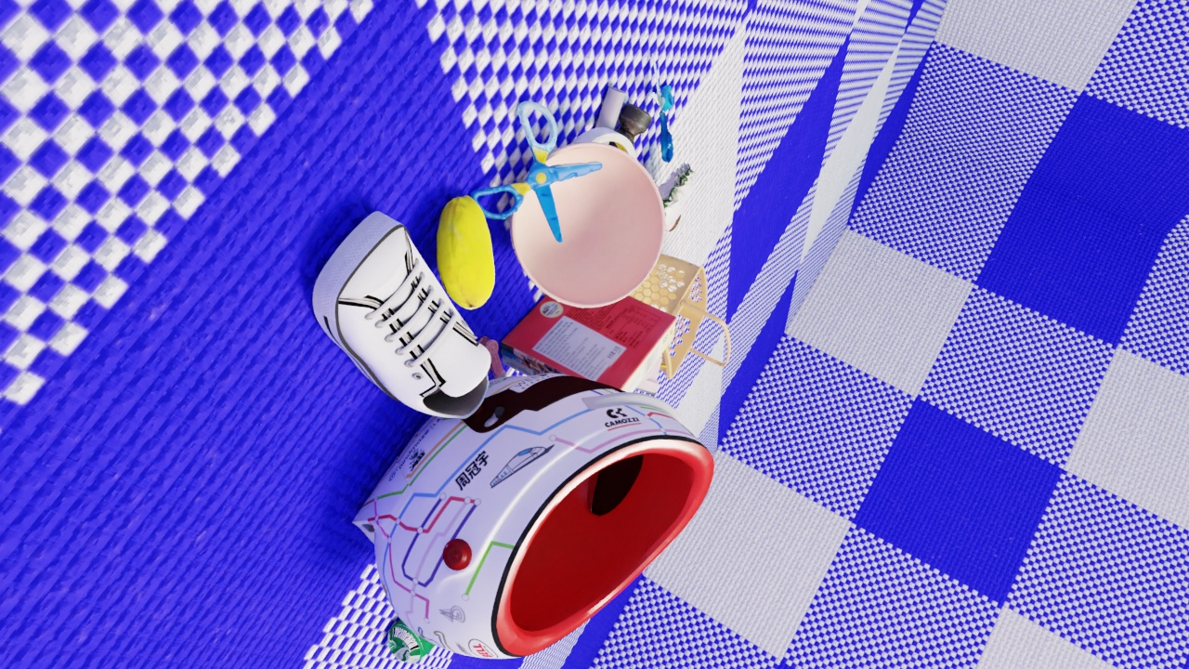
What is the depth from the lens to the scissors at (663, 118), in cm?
94.6
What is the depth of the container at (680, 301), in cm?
122.4
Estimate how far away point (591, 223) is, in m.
0.771
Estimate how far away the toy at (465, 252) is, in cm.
69.8
